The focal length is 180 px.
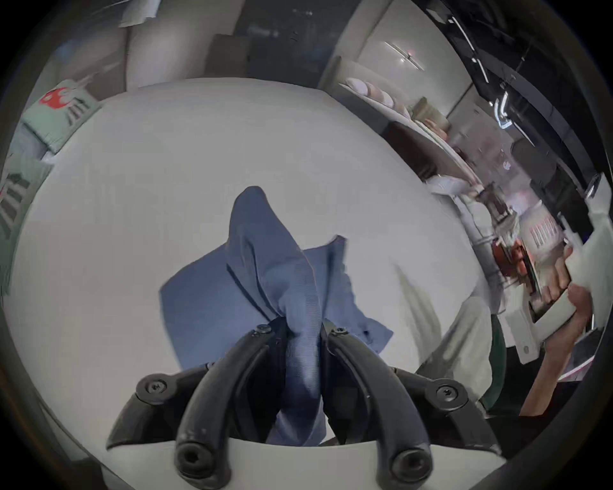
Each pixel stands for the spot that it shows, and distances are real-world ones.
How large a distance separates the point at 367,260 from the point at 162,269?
0.31 m

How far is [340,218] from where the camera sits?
33.6 centimetres

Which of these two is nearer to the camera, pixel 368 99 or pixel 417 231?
pixel 417 231

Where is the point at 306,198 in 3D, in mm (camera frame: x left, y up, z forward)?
(1, 87, 332)

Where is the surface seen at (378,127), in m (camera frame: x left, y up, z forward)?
(-0.780, 1.283, 1.618)

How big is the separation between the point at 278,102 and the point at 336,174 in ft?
1.61

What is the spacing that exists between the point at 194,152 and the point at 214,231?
0.706ft

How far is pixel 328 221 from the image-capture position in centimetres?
31.9

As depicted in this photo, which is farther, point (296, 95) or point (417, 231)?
point (296, 95)

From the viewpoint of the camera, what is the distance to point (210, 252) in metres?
0.21

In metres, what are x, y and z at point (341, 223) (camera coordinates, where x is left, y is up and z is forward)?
(-0.063, 0.040, 0.330)

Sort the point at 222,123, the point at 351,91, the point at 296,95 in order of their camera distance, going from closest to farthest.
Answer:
the point at 222,123, the point at 296,95, the point at 351,91

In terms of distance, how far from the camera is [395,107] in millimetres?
2233

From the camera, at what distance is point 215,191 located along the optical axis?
270mm

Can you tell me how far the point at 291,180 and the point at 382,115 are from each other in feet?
6.38

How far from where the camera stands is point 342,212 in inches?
13.61

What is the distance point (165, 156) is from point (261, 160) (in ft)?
0.69

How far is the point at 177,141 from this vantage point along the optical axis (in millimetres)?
302

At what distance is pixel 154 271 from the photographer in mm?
176

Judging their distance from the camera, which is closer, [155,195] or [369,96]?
[155,195]

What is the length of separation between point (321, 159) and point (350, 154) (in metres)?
0.14

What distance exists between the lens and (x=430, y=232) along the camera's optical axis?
0.45 metres

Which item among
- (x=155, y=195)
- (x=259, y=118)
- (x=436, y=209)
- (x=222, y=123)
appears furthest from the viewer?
(x=436, y=209)
